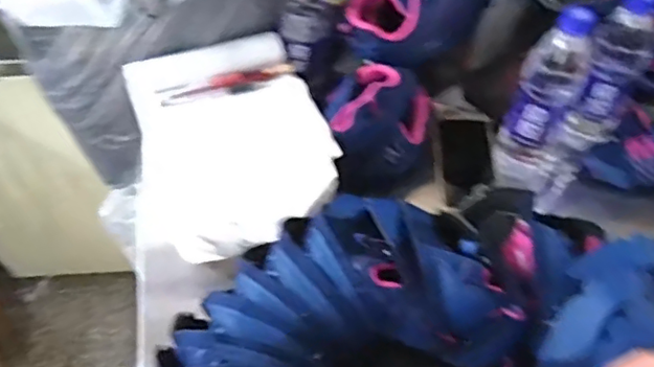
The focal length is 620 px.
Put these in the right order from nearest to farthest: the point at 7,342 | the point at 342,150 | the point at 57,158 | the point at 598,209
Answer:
the point at 342,150 → the point at 598,209 → the point at 57,158 → the point at 7,342

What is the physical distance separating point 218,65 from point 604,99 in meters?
0.477

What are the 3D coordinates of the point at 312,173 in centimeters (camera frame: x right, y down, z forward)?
(-1.8, -1.1, 71.8)

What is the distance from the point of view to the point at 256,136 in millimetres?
749

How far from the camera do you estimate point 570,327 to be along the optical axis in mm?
567

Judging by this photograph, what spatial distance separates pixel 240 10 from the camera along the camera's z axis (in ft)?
2.562

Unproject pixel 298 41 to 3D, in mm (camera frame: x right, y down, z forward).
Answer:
(-38, -178, 805)

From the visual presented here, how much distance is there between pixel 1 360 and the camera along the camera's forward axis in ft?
4.576

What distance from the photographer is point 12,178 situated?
1.219 meters

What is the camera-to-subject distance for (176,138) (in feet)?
2.428

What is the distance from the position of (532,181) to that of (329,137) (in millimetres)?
282

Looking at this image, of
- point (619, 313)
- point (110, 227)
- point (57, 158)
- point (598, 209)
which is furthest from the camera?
point (57, 158)

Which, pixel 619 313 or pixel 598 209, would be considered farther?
pixel 598 209

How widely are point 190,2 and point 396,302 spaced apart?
16.72 inches

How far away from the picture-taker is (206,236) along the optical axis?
656 mm

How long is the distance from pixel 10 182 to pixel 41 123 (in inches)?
7.16

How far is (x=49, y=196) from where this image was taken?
4.135 ft

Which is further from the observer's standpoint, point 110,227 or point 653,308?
point 110,227

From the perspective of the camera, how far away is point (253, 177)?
0.726 metres

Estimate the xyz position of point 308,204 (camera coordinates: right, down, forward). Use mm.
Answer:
(-23, 25, 700)

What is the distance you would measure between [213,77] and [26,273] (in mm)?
975

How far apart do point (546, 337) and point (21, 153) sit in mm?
1016

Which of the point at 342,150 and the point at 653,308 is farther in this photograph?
the point at 342,150
